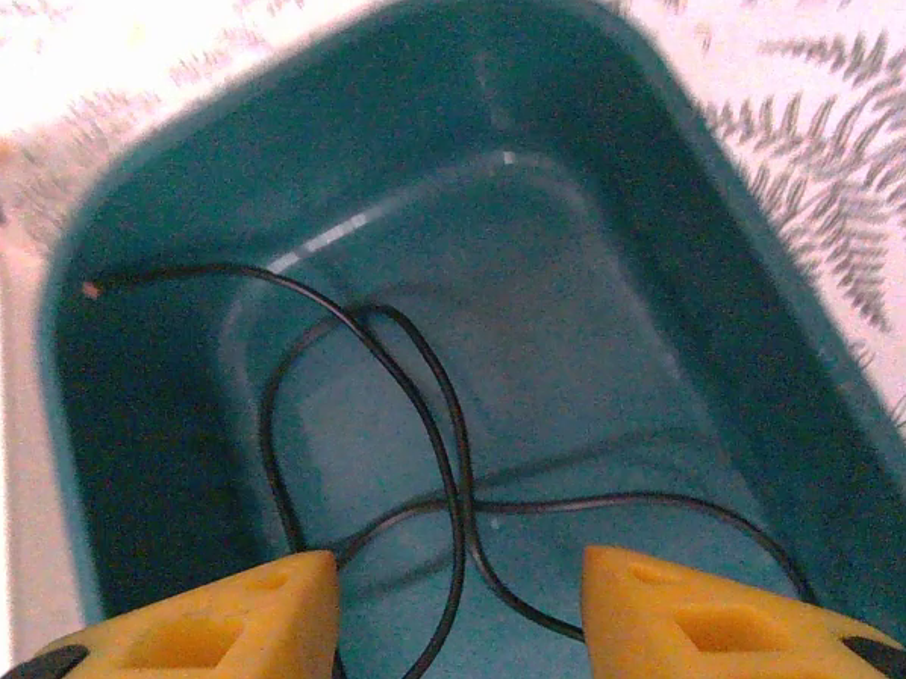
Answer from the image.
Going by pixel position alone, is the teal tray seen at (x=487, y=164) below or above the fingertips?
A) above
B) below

A) above

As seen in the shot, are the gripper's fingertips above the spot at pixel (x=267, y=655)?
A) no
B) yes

B) yes

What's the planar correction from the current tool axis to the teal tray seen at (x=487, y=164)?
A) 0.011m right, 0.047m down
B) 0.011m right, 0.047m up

B) 0.011m right, 0.047m up

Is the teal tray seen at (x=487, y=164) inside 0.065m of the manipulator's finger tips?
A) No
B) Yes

A) No

